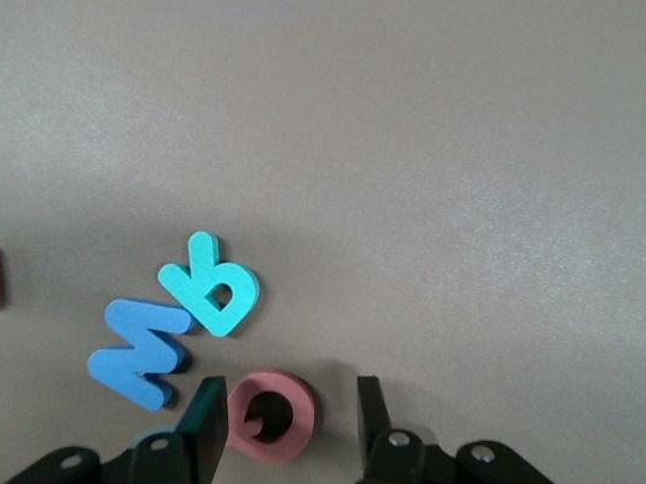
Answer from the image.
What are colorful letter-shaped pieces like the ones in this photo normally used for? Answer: They are normally used to help children learn letters and spelling.
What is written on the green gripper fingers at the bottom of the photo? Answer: The gripper fingers are black, with no writing visible.
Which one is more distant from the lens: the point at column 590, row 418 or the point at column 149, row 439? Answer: point at column 590, row 418
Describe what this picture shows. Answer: A few colorful letter-shaped pieces lie on a plain grayish surface, with two black gripper fingers reaching in from the bottom edge.
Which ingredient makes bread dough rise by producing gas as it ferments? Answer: Yeast
